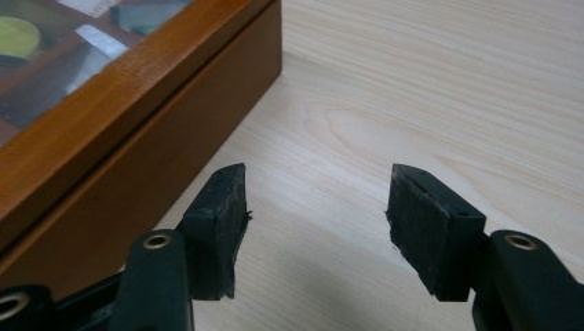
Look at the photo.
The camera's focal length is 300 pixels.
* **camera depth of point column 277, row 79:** 202 millimetres
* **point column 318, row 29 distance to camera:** 231 millimetres
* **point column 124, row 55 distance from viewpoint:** 118 millimetres
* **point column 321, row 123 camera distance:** 183 millimetres
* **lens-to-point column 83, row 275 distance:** 116 millimetres
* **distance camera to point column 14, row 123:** 114 millimetres
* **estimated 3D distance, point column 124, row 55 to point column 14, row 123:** 49 millimetres
